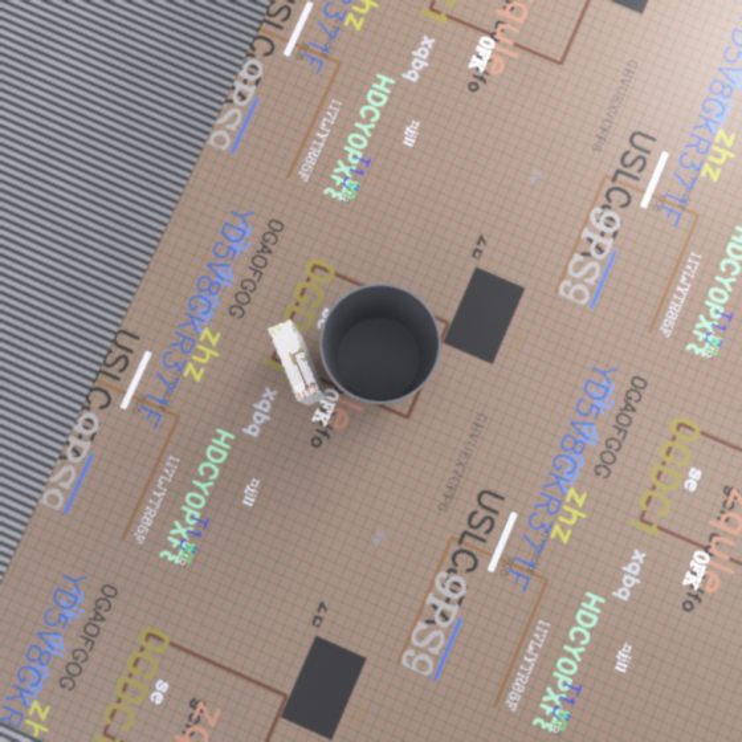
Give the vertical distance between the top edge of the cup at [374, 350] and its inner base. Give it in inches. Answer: 4.2
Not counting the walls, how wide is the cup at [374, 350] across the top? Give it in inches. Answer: 3.1
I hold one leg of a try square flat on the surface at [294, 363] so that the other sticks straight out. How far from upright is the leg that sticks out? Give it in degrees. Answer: 0
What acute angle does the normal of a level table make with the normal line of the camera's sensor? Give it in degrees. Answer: 4
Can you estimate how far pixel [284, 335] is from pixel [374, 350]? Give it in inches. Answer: 4.4
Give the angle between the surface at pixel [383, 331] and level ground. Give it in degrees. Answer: 0
